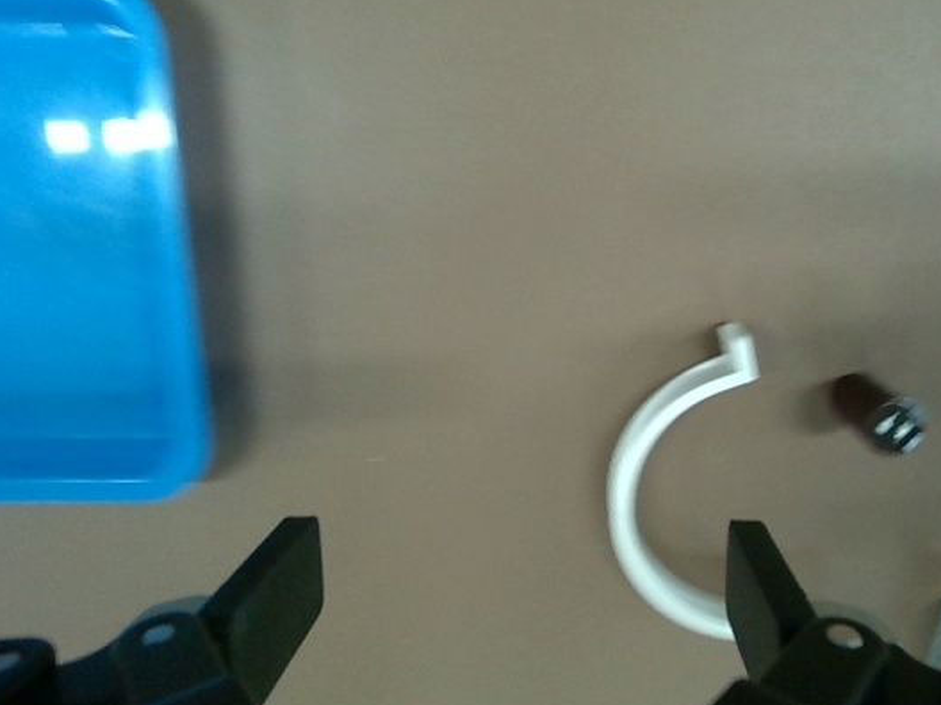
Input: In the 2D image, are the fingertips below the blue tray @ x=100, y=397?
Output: Yes.
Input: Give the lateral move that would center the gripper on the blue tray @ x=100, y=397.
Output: I'd say 24.2 cm to the left.
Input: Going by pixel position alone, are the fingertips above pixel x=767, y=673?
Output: Yes.
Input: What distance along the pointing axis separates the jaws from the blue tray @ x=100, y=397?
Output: 20.5 cm more.
